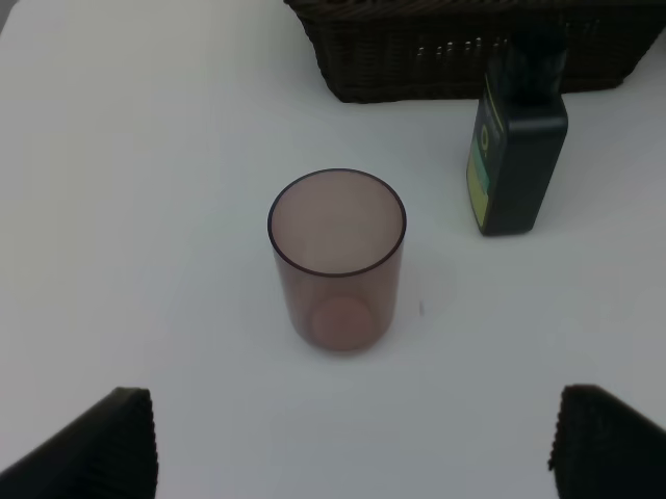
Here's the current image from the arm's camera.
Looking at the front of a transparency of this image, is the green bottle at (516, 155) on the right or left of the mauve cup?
right
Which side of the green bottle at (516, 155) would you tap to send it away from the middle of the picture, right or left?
left
